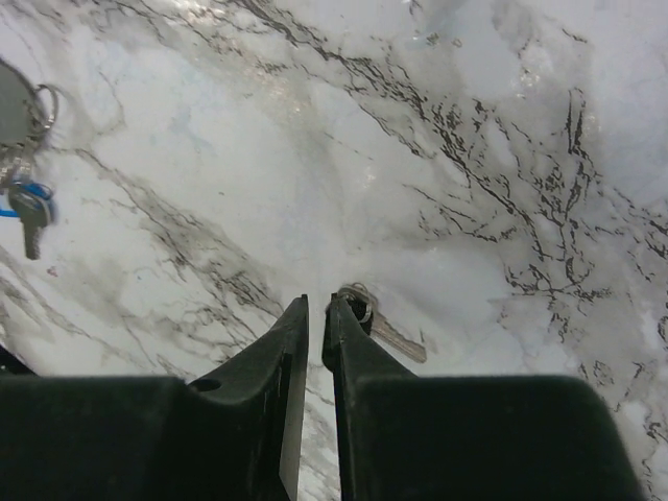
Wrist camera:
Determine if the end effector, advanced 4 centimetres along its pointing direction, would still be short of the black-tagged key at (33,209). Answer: yes
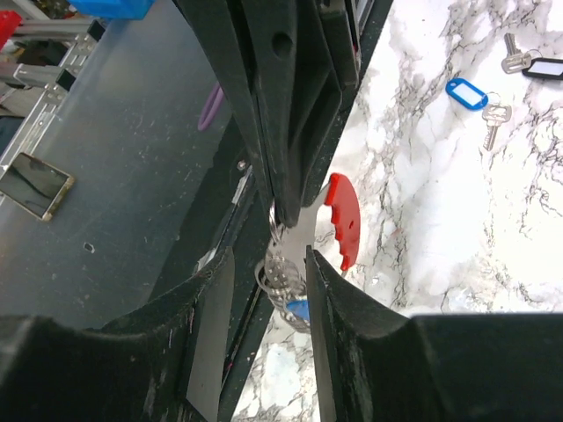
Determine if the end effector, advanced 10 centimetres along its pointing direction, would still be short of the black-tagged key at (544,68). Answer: yes
